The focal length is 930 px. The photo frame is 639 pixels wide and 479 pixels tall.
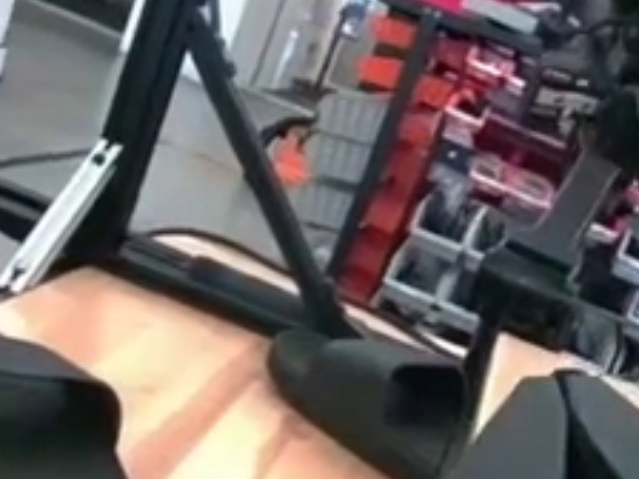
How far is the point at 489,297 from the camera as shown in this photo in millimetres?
757

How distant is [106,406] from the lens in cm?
50.9

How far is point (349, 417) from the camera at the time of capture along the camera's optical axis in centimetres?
64.5

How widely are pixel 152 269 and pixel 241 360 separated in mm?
140

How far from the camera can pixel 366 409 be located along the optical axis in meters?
0.64

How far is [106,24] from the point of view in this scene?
5058 millimetres

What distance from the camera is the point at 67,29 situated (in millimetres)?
5091

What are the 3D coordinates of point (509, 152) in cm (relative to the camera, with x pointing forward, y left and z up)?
(250.3, -53.0, 24.1)

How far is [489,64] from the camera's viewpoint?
2.48m

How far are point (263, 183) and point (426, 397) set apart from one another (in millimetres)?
255

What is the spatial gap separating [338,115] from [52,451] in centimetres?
253.6

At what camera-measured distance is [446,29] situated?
2.51 metres

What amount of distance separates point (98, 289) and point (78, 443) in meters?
0.30

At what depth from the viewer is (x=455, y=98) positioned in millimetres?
2544

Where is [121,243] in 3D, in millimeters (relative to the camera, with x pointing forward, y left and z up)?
(847, 169, -4)

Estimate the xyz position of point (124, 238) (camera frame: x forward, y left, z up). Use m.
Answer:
(0.852, 0.168, 0.001)

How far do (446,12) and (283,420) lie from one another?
6.621ft
